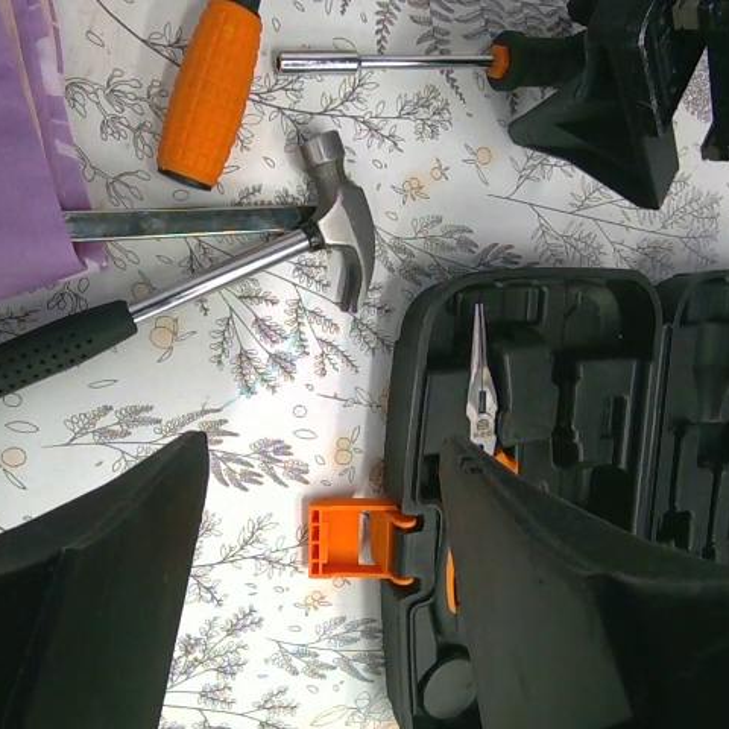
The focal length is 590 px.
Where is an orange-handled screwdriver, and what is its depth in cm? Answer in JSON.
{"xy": [213, 87], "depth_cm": 20.6}
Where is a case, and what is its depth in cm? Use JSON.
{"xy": [658, 406], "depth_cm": 30.9}
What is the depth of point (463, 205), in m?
0.283
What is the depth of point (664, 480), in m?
0.329
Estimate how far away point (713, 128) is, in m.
0.210
